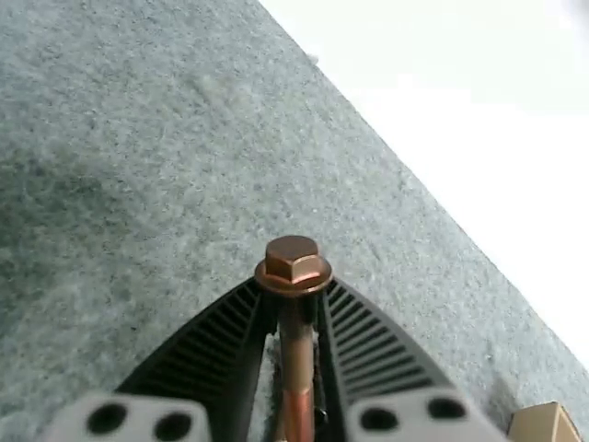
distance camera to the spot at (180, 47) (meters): 0.31
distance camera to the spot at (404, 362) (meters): 0.09
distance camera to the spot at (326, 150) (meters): 0.39
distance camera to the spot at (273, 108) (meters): 0.36
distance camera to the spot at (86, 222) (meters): 0.19
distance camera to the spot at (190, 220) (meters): 0.23
